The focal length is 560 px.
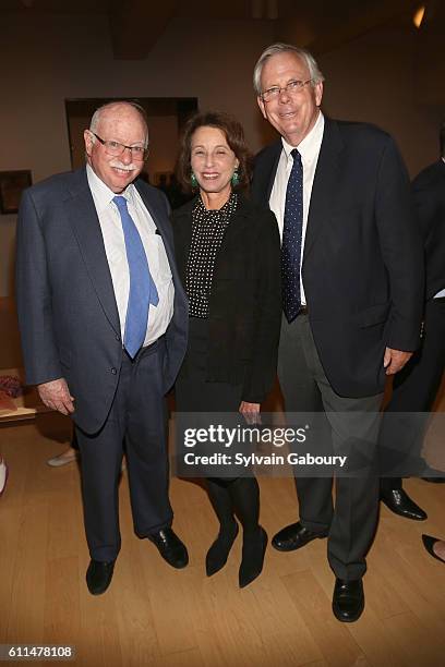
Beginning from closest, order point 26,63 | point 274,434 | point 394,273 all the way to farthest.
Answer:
point 394,273 → point 274,434 → point 26,63

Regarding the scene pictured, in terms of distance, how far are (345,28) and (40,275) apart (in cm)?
526

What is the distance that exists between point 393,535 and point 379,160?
5.82 feet

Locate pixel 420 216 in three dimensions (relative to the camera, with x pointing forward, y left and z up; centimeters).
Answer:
(253, -90, 53)

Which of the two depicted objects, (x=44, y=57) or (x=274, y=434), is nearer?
(x=274, y=434)

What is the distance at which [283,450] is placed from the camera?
3574 millimetres

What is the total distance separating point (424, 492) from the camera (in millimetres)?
3006

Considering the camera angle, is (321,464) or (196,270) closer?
(196,270)

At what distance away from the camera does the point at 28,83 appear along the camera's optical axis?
7367 mm

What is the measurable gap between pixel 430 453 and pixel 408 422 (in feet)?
1.68

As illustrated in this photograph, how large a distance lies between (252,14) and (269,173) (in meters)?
5.79

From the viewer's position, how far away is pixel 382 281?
2049 millimetres

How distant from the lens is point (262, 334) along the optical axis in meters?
2.09

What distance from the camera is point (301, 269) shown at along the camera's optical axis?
6.73 feet

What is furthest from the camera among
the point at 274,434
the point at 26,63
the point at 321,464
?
the point at 26,63

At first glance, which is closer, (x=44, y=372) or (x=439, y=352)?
(x=44, y=372)

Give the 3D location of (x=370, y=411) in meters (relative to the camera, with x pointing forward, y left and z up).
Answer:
(2.18, -0.58, -0.30)

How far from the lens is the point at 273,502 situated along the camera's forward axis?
2.99 meters

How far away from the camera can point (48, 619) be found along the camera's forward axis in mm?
2236

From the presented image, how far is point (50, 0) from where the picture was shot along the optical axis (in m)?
6.59

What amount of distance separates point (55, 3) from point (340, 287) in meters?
6.54

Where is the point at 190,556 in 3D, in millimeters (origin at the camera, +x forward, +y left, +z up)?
(2609, 151, -1043)

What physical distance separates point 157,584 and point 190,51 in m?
7.24
